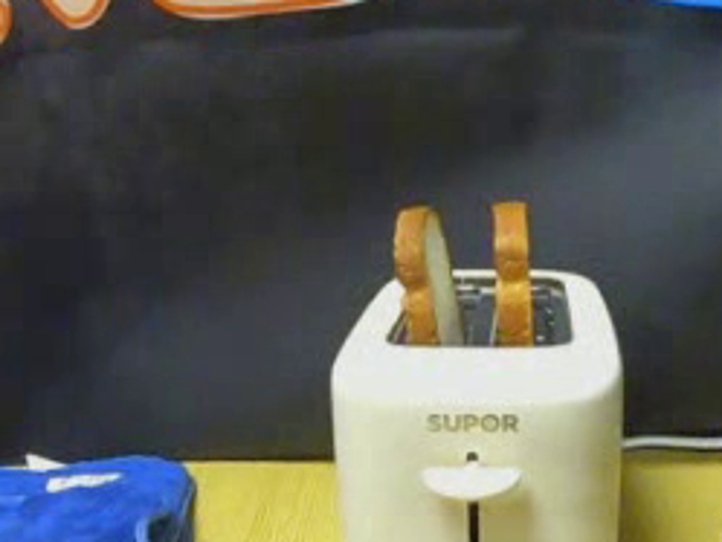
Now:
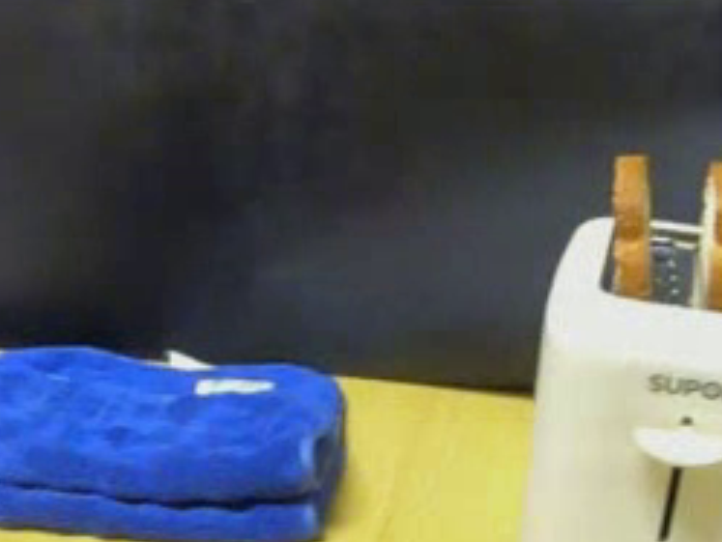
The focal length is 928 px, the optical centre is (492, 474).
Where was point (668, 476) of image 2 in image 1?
[465, 514]
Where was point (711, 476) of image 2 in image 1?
[507, 508]
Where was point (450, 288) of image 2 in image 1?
[284, 364]
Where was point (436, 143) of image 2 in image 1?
[245, 219]
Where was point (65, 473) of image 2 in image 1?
out of view
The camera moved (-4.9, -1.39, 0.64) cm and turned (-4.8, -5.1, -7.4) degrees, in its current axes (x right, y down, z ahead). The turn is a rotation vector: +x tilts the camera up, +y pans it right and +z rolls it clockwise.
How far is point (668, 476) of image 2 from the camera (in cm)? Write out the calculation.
Same point in image 1: (465, 514)
Lens distortion: small
Corrected for the turn = (465, 514) rotated by (4.8, 5.1, 7.4) degrees = (548, 438)
Disparity in x = 548 - 668 = -120 px
Pixels from centre = 548 - 492 = 56 px
Depth = (focal length * move right - pixels from centre * move ahead) / disparity = (928 * (-4.9) - 56 * 0.64) / (-120) = (-4547.2 - 35.84) / (-120) = -4583.04 / (-120) = 38.2 cm
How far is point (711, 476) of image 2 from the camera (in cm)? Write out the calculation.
Same point in image 1: (507, 508)
Lens distortion: small
Corrected for the turn = (507, 508) rotated by (4.8, 5.1, 7.4) degrees = (590, 437)
Disparity in x = 590 - 711 = -121 px
Pixels from centre = 590 - 492 = 98 px
Depth = (focal length * move right - pixels from centre * move ahead) / disparity = (928 * (-4.9) - 98 * 0.64) / (-121) = (-4547.2 - 62.72) / (-121) = -4609.92 / (-121) = 38.1 cm
